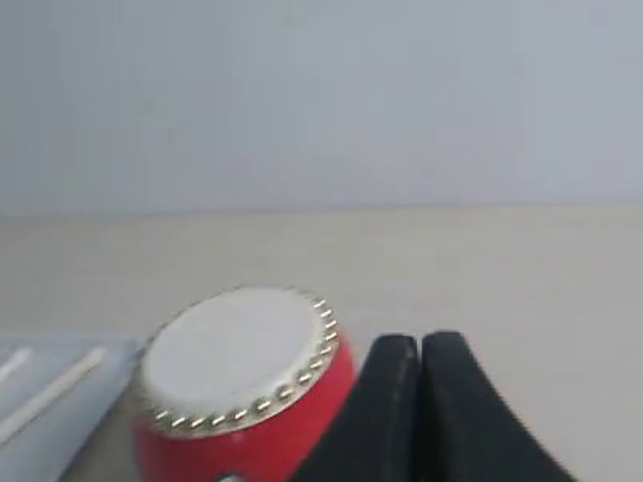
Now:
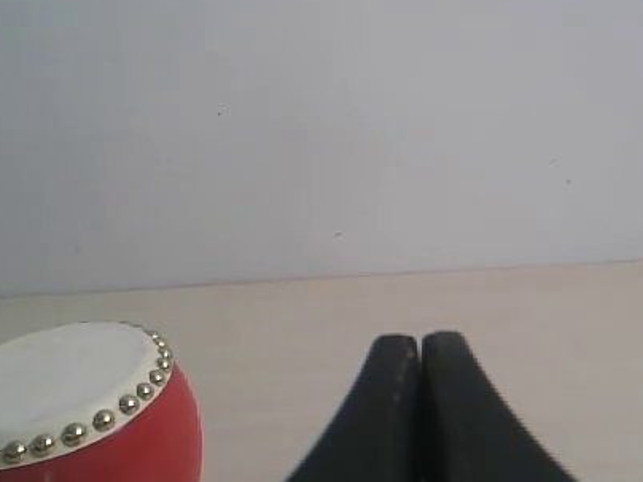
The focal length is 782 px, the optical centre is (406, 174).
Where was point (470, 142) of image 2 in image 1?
[610, 86]
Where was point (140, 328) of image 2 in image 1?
[308, 295]
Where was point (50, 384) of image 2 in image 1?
[237, 356]
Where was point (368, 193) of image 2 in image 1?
[504, 134]
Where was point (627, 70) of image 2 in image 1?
out of view
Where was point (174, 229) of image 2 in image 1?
[320, 164]
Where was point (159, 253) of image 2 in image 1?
[308, 185]
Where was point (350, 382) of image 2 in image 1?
[490, 329]
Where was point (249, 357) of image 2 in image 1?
[395, 295]
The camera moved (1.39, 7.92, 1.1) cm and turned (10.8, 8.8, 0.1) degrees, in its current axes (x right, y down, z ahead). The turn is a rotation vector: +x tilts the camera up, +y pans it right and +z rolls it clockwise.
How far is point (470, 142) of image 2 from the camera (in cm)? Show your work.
Match in image 1: (610, 86)
Lens distortion: small
With the camera's turn undone = (610, 86) rotated by (-10.8, -8.8, -0.1) degrees = (485, 234)
Parallax in y = 234 - 142 = 92 px
Pixels from centre = 234 - 174 = 60 px
Depth = (focal length * move down - pixels from centre * move ahead) / parallax = (782 * 7.92 - 60 * 1.1) / 92 = (6193.44 - 66) / 92 = 6127.44 / 92 = 66.6 cm
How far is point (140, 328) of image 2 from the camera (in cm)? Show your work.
Match in image 1: (308, 295)
Lens distortion: small
With the camera's turn undone = (308, 295) rotated by (-10.8, -8.8, -0.1) degrees = (174, 460)
Parallax in y = 460 - 328 = 132 px
Pixels from centre = 460 - 174 = 286 px
Depth = (focal length * move down - pixels from centre * move ahead) / parallax = (782 * 7.92 - 286 * 1.1) / 132 = (6193.44 - 314.6) / 132 = 5878.84 / 132 = 44.5 cm
